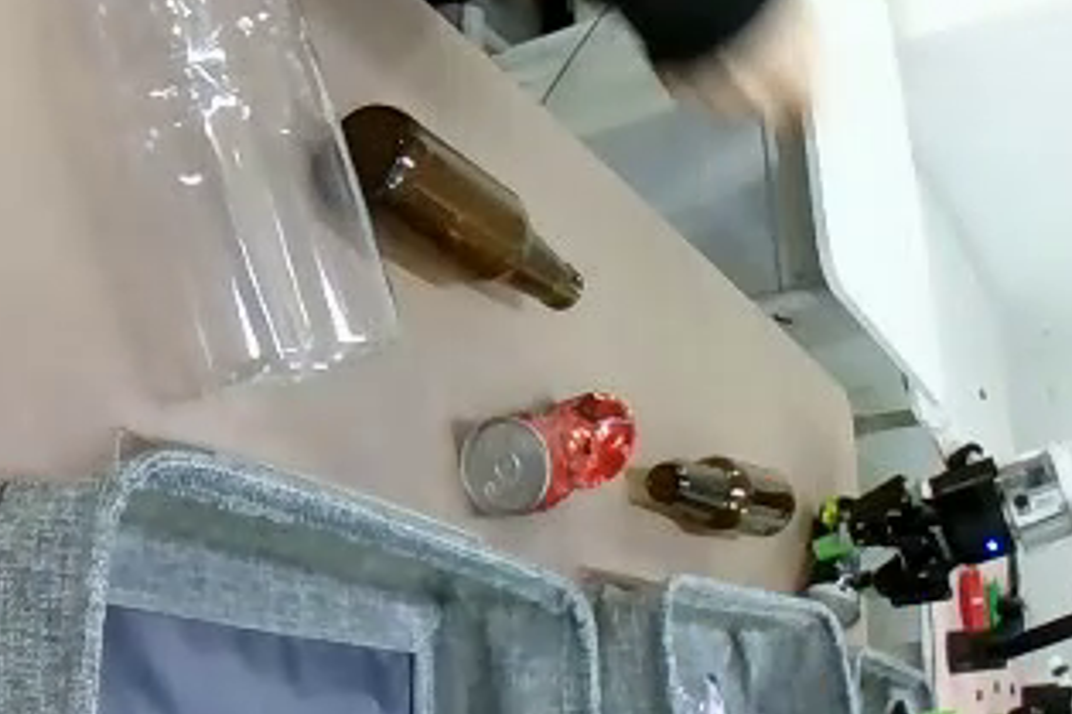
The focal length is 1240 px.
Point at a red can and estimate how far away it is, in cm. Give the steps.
Position in the image: (527, 462)
Edges: (538, 414), (562, 499)
Size in pixels = √((562 − 538)² + (499 − 414)²) = 88 px
Real size ≈ 4.5 cm
Distance = focal length × real size ÷ size in pixels = 1240 × 4.5 ÷ 88 = 63.4 cm
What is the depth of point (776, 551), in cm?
103.1
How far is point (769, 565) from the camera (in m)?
1.00
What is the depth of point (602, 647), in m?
0.62
